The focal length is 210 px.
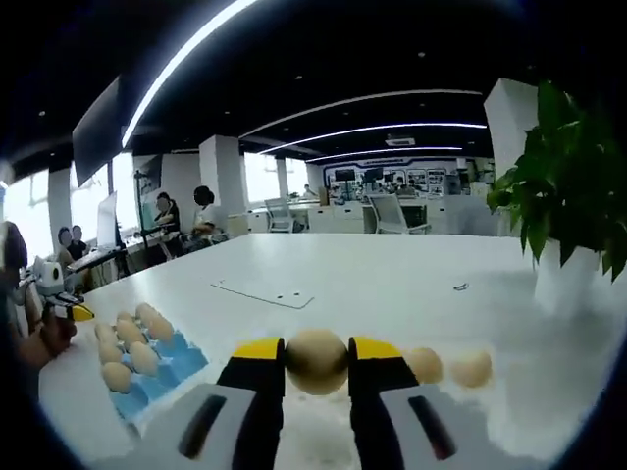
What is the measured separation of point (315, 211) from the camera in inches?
110.64

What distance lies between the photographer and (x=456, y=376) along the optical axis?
112 millimetres

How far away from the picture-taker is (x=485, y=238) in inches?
22.79

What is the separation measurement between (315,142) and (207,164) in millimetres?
2787

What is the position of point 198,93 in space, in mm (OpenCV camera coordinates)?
(-1638, -2028, 2092)

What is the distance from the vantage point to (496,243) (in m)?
0.50

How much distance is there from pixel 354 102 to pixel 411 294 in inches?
150.25

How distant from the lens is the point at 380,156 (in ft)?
16.20

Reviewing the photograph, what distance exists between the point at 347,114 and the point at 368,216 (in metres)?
2.53

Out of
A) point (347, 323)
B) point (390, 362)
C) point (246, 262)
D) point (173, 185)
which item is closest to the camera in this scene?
point (390, 362)

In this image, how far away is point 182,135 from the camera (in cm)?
326.6

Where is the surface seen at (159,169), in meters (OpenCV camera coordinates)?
(-1.412, -0.616, 1.440)

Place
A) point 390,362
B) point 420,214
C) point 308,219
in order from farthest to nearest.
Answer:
point 308,219 > point 420,214 > point 390,362

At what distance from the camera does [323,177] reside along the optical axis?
5.62 metres

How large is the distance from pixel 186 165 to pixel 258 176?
1.93 m

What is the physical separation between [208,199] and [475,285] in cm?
246.0

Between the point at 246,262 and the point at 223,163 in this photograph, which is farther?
the point at 223,163

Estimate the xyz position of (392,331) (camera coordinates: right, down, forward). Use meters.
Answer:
(0.108, 0.131, 0.246)

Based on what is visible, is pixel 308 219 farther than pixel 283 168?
No

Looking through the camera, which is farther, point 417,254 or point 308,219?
point 308,219

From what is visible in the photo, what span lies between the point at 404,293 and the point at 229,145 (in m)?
4.66

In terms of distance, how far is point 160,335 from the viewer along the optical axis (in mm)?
199

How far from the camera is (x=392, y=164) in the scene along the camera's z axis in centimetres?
483.7
